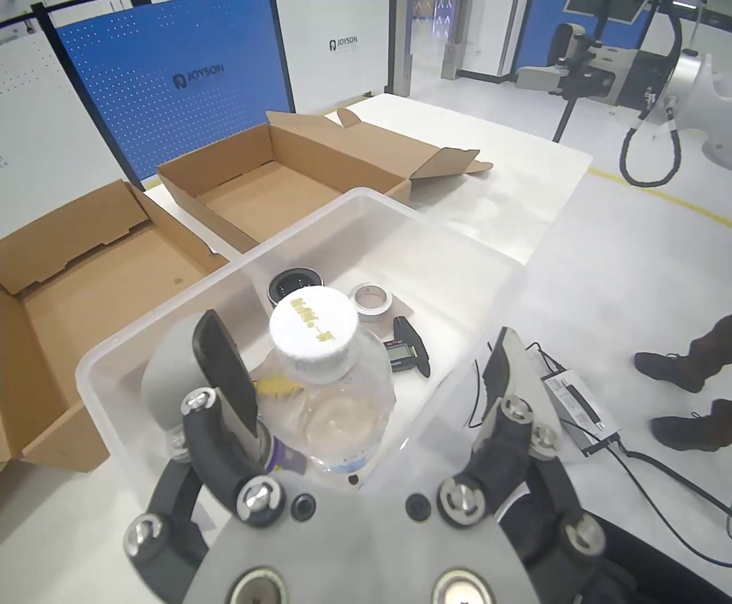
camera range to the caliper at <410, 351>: 28cm
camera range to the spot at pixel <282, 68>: 219cm
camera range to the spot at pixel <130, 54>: 149cm
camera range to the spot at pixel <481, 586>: 5cm
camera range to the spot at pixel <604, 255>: 144cm
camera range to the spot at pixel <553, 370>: 103cm
